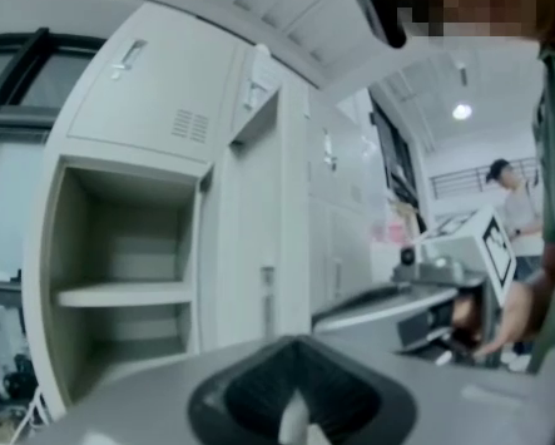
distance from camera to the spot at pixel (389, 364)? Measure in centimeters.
Approx. 5.4 cm.
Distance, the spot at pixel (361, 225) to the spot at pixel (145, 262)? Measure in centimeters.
Approx. 76.2 cm.
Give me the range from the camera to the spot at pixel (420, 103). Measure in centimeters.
Approx. 359.4 cm.
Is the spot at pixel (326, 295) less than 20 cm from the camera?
Nope.
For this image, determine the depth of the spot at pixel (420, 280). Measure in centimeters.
Approx. 13.1 cm.
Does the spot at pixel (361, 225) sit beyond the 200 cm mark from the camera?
Nope.
